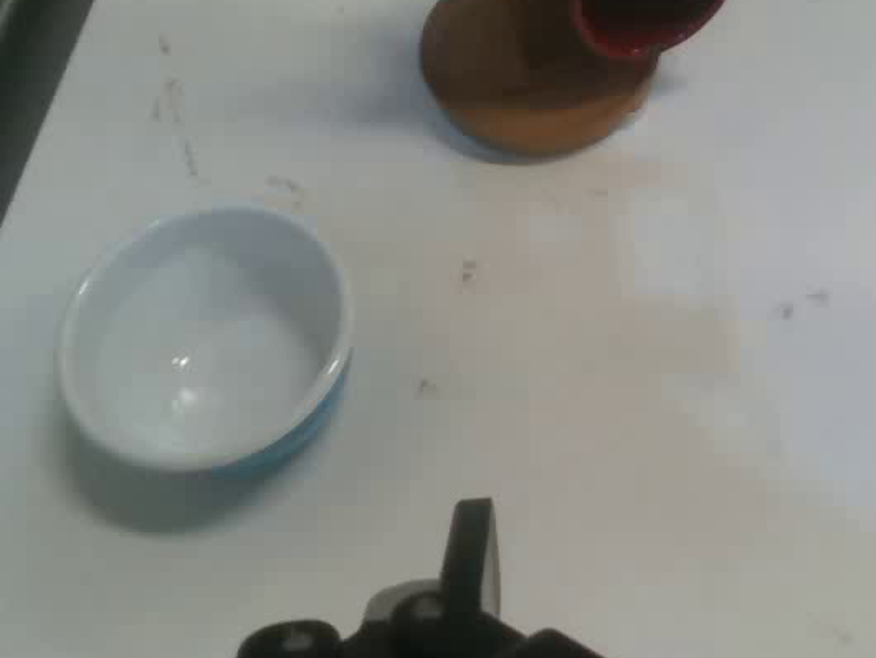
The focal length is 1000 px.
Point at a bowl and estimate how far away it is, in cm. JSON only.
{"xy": [207, 339], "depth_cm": 54.5}
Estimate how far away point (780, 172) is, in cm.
58.1
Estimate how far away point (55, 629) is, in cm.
50.1
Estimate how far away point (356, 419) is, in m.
0.537
